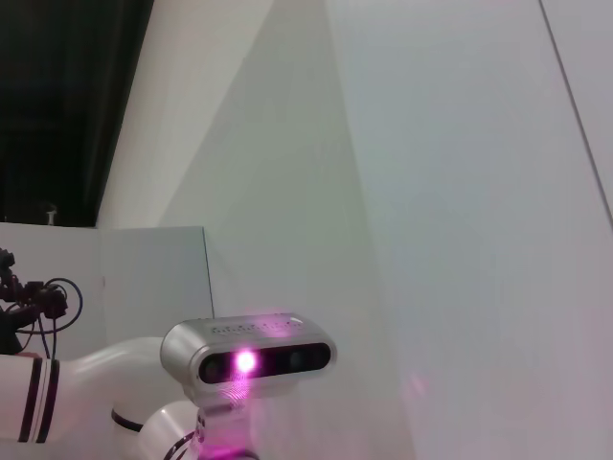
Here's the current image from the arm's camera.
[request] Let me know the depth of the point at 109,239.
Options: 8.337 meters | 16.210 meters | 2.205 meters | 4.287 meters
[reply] 2.205 meters
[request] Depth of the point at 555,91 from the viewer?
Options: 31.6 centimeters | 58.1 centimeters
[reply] 58.1 centimeters
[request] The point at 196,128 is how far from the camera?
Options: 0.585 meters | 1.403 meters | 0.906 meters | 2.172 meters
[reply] 2.172 meters
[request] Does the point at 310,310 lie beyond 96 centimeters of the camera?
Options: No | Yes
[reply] Yes
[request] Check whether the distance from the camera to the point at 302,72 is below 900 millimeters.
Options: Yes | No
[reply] No
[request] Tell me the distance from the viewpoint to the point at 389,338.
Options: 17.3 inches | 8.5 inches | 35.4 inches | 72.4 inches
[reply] 35.4 inches
